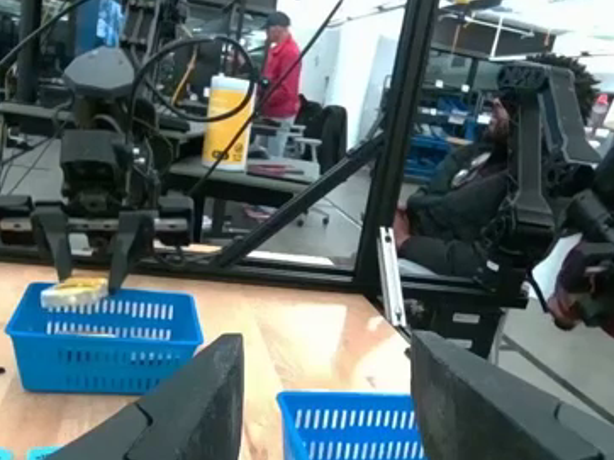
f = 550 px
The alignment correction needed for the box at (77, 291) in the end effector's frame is 175 millimeters to the left and 129 millimeters down.
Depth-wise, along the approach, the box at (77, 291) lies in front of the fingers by 323 millimeters.
